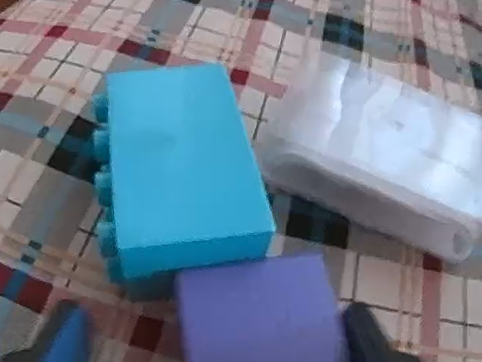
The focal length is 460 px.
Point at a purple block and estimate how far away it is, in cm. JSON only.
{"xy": [264, 345], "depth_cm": 10.3}
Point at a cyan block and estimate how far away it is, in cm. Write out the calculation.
Location: (181, 188)
Edge pixels: (95, 181), (252, 154)
Size in pixels = sqrt((252 - 95)^2 + (181 - 154)^2) = 159 px
Actual size: about 4.2 cm
Distance from the camera = focal length * actual size / size in pixels = 460 * 4.2 / 159 = 12.2 cm
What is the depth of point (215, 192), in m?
0.114
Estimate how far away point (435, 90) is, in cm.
19.1
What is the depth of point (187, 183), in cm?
11.5
